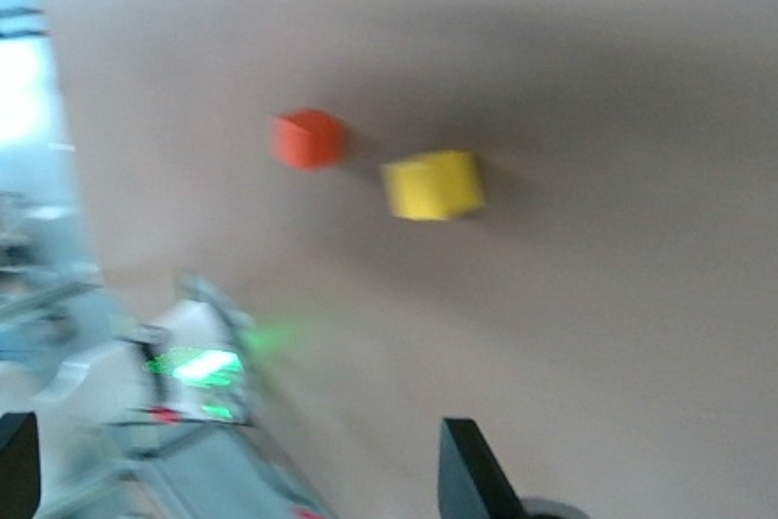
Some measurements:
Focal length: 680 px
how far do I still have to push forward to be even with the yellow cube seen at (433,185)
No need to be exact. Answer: 42 cm
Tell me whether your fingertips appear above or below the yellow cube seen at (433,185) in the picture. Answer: Below
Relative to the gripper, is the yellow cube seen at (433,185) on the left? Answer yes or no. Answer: No
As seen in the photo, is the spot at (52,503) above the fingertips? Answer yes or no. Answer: No
